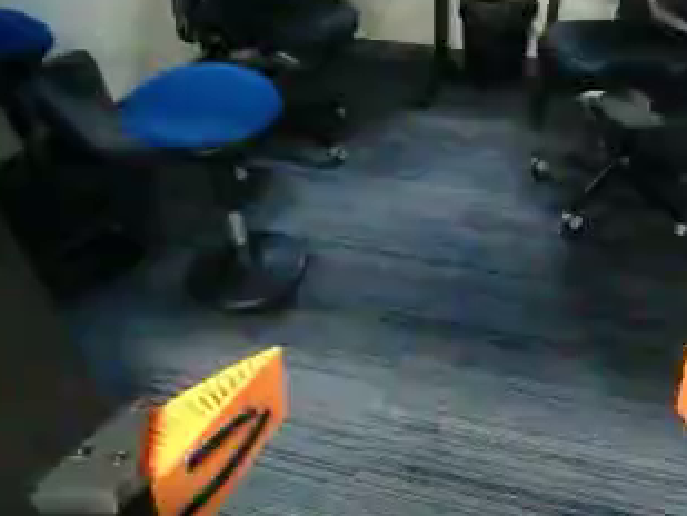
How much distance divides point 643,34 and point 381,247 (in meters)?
1.062

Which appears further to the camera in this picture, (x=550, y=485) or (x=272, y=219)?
(x=272, y=219)

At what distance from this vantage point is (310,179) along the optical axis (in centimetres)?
203.6

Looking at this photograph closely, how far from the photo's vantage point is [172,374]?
138.5 centimetres

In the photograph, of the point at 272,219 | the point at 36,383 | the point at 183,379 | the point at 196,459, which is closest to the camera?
the point at 196,459

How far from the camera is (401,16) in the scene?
2.863m

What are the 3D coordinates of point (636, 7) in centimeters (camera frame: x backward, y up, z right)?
(-155.5, 82.9, 95.2)

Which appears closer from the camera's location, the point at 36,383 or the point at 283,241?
the point at 36,383

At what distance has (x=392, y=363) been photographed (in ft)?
4.324

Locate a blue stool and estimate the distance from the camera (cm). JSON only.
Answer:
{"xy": [201, 107], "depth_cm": 121.5}

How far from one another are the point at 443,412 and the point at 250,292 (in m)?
0.604

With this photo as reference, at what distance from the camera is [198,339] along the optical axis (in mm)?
1466

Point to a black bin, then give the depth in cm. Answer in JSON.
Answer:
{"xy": [499, 36], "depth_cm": 246.2}

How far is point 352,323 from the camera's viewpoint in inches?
56.74

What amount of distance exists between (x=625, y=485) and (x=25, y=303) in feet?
3.536

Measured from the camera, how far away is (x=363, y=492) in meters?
1.083

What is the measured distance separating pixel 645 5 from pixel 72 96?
206.4cm

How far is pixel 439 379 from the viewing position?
4.135 feet

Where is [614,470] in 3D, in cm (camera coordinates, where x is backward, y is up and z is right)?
(-101.5, -44.4, 55.5)
